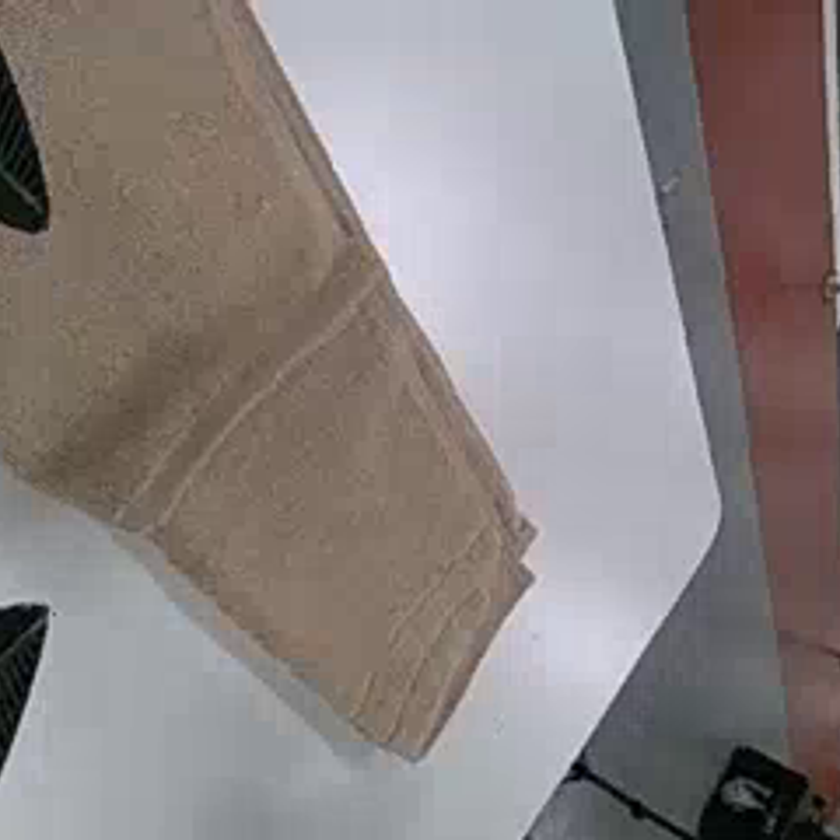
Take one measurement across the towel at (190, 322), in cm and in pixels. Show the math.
Physical span ≈ 17.8 cm
Endpoints: (28, 481), (333, 182)
Span in the image = √((333 − 28)² + (481 − 182)²) = 427 px
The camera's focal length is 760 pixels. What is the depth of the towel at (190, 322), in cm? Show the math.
Depth = focal length × physical span ÷ span in the image = 760 × 17.8 ÷ 427 = 31.7 cm
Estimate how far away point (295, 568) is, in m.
0.371
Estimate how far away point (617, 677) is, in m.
0.667
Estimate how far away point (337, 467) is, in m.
0.374
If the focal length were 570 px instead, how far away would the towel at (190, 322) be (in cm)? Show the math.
Depth = focal length × physical span ÷ span in the image = 570 × 17.8 ÷ 427 = 23.8 cm
